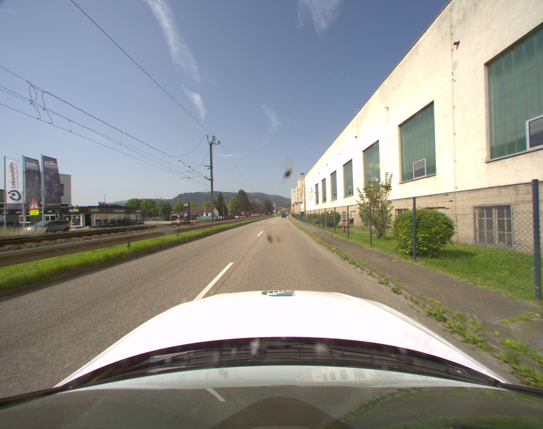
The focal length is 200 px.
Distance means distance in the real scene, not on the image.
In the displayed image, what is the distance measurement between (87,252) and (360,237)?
1198 centimetres

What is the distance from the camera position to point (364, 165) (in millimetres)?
19487

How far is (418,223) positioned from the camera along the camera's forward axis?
597 centimetres

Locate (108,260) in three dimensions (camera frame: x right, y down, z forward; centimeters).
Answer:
(-518, 144, 631)

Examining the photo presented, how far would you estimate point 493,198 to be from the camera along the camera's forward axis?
26.3 ft

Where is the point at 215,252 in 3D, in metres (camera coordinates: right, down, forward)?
(-2.42, 1.56, 8.27)

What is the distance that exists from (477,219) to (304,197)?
4607cm

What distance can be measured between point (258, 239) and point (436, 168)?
10407 millimetres

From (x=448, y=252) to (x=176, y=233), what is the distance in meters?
12.3

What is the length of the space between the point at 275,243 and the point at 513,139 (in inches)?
402

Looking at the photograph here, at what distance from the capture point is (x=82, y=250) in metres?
6.01

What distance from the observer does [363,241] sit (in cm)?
956

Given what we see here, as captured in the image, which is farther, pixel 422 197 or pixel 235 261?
pixel 422 197

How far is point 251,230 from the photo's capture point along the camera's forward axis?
19.7 m

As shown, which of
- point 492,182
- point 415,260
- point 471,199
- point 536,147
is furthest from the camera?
point 471,199

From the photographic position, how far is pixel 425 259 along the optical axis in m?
5.83

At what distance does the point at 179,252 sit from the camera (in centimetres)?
845

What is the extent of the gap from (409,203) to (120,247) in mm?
15757

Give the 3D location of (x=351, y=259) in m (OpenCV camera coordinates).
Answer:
(2.39, 1.42, 6.34)

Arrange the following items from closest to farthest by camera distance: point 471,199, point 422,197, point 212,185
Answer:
1. point 471,199
2. point 422,197
3. point 212,185

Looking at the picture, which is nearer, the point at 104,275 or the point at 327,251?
the point at 104,275

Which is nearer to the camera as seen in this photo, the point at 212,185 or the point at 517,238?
the point at 517,238

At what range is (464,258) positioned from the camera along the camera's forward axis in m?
5.63
